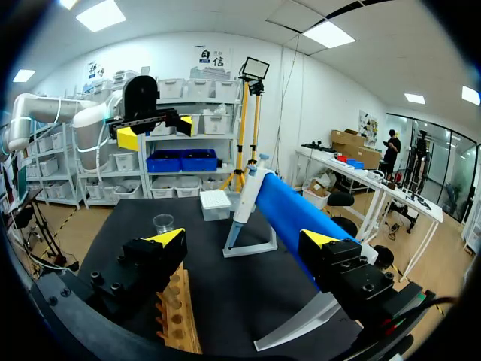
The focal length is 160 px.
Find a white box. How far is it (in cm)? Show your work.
Location: (214, 201)
Opposite edges: (202, 207), (230, 203)
Apparent size = sqrt((230 - 202)**2 + (207 - 203)**2) = 28 px
Physical size ~ 10.6 cm
Depth = focal length * physical size / apparent size = 160 * 10.6 / 28 = 60.6 cm
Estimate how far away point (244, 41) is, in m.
1.869
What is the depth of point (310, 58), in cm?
225.7
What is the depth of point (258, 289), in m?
0.312
